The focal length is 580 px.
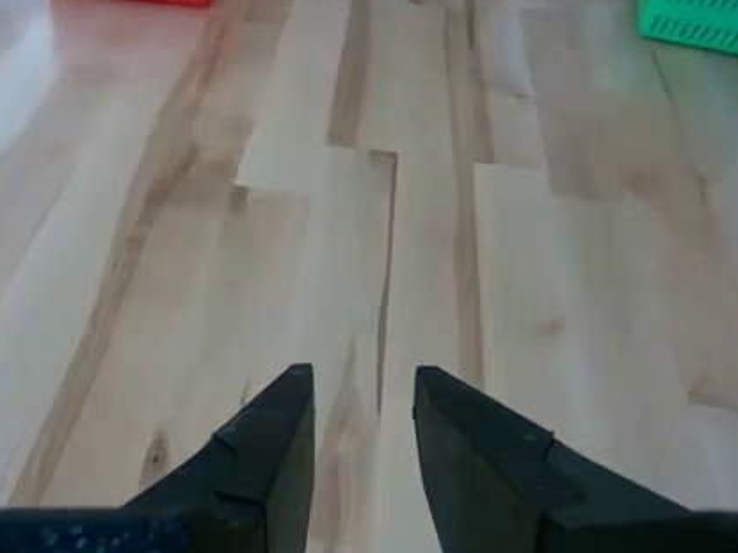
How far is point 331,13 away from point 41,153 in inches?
9.33

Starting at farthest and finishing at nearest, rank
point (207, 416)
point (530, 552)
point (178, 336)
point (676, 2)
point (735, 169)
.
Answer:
point (676, 2) > point (735, 169) > point (178, 336) > point (207, 416) > point (530, 552)

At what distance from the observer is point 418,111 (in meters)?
0.367

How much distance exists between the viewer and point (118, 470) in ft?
0.671

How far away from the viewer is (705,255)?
31.5 centimetres

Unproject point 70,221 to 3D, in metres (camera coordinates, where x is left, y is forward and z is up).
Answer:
(0.151, 0.277, 0.028)

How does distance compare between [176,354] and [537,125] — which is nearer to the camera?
[176,354]

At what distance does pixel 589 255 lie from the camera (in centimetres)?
30.5

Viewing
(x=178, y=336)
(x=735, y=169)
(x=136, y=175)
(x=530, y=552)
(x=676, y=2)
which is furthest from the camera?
(x=676, y=2)

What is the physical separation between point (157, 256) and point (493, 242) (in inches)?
6.62

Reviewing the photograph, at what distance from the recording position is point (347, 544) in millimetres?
200

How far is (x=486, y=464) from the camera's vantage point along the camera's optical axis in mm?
73

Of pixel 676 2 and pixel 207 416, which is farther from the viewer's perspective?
pixel 676 2

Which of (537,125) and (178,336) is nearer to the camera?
(178,336)

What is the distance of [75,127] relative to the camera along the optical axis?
32.2 cm

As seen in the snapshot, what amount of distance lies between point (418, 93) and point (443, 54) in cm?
5.3

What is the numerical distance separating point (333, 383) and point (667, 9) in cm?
38.1

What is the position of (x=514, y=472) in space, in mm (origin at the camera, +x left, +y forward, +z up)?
(-17, 68, -23)

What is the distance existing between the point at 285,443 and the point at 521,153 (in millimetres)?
312

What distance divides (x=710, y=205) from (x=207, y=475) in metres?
0.353

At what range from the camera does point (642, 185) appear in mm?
345

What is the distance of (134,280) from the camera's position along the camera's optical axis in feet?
0.851

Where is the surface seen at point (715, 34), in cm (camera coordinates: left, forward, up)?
(-24.7, 43.9, 17.3)
